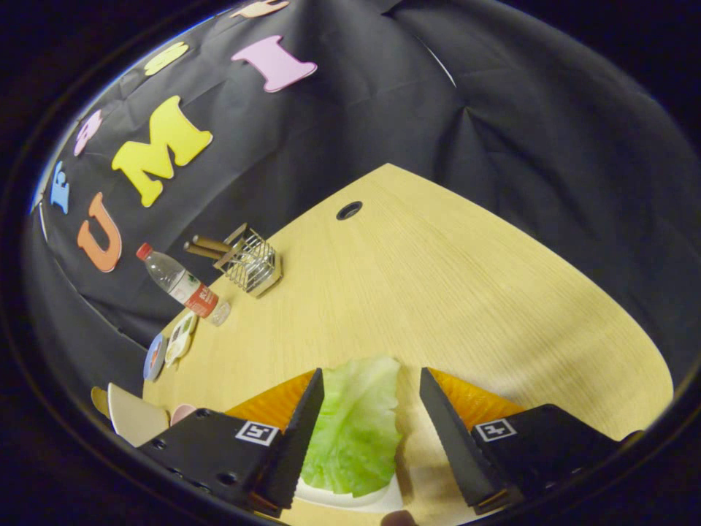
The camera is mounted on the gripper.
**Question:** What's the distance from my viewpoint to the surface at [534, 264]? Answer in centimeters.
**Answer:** 14.9 centimeters.

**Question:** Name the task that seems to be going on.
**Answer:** Picking up or placing a lettuce leaf

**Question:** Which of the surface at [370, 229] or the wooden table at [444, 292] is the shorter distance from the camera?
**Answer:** The wooden table at [444, 292].

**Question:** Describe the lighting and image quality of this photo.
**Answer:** The scene is evenly lit and fairly clear, with strong fisheye distortion and dark edges.

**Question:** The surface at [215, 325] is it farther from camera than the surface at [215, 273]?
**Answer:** No.

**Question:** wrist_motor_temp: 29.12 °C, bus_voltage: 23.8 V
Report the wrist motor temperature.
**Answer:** The wrist motor temperature is 29.12 °C.

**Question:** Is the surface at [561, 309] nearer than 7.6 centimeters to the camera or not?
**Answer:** No.

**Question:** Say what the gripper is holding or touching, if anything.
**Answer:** Nothing clearly held; a green leaf is between the open jaws

